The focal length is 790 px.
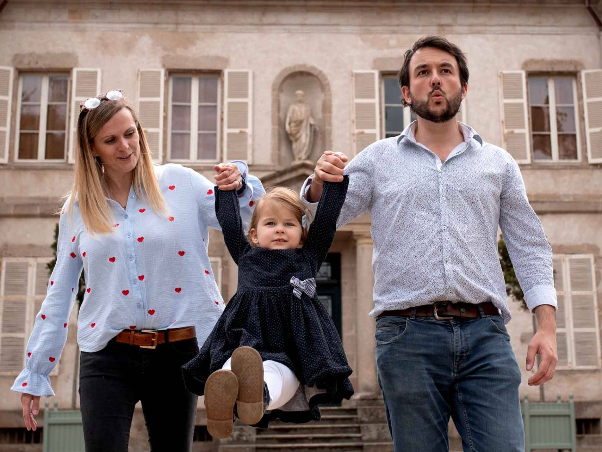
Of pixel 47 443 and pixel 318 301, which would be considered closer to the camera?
pixel 318 301

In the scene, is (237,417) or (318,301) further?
(318,301)

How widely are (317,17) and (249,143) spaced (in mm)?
2576

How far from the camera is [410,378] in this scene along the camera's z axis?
2.80 m

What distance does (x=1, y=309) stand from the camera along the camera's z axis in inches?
496

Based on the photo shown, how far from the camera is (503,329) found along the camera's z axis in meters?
2.93

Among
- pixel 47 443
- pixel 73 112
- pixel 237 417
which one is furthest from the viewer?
pixel 73 112

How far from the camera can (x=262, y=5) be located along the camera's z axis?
13686mm

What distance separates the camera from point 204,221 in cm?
334

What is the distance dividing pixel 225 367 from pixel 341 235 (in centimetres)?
1033

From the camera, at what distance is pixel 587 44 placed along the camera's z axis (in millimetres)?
13748

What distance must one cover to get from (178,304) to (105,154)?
0.68 metres

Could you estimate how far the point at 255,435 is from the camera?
11.4m

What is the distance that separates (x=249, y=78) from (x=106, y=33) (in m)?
2.59

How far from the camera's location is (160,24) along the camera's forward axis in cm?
1359

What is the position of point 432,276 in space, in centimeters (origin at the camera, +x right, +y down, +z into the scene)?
(48, 18, 285)

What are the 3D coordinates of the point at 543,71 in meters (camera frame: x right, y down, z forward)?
(4.19, -2.67, 13.64)

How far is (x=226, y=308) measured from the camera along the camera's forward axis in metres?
3.01

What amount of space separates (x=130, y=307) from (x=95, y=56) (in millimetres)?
11189

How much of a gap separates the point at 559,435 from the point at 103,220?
9179 mm

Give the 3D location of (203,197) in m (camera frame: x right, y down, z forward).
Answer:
(-0.41, -0.12, 3.29)

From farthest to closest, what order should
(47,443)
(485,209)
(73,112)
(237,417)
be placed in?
(73,112) → (47,443) → (485,209) → (237,417)

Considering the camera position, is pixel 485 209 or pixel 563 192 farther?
pixel 563 192
